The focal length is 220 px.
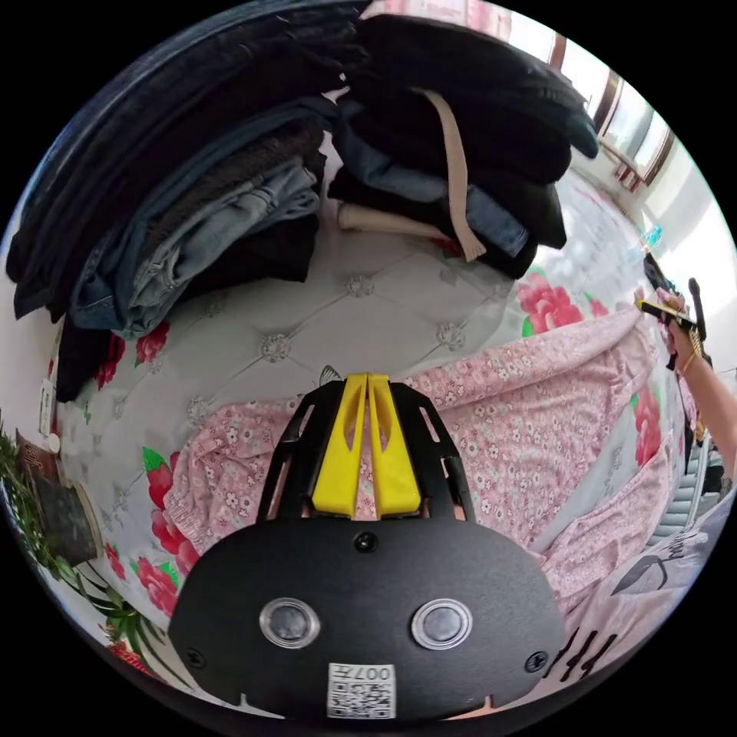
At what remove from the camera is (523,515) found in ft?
0.615

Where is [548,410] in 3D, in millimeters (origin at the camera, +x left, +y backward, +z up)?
(-231, -223, -46)

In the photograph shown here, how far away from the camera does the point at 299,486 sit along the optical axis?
0.209 ft

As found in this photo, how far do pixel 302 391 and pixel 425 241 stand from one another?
28.3 cm

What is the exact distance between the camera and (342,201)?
0.789 ft

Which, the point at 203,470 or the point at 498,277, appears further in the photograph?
the point at 498,277

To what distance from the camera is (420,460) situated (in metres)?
0.074

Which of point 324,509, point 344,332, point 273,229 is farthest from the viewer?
point 344,332

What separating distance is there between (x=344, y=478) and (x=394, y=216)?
31.4 cm

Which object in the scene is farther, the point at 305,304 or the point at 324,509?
the point at 305,304

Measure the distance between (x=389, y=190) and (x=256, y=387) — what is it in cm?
27.7

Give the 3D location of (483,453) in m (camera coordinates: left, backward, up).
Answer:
(-0.122, -0.208, -0.085)

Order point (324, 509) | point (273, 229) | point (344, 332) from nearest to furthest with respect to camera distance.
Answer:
point (324, 509), point (273, 229), point (344, 332)

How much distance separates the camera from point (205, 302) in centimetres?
25.2

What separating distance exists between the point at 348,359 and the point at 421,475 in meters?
0.178

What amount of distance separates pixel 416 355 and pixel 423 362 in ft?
0.036

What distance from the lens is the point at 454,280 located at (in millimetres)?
272

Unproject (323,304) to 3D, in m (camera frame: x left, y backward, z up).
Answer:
(0.059, -0.253, 0.087)

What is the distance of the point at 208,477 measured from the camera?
183mm

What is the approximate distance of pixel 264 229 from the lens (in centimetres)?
17.4

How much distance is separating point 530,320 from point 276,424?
36.2cm

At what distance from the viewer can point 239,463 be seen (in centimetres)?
19.6

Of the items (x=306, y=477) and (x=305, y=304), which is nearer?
(x=306, y=477)
